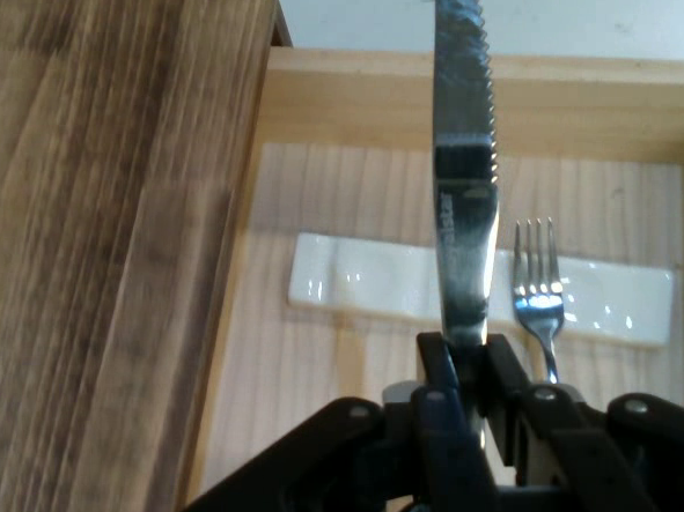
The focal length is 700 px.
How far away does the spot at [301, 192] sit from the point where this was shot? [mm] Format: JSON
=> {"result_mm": 470}
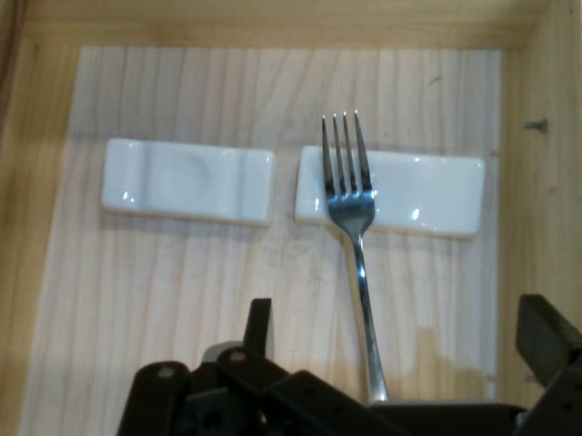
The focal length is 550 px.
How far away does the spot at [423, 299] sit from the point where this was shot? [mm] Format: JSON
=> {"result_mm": 314}
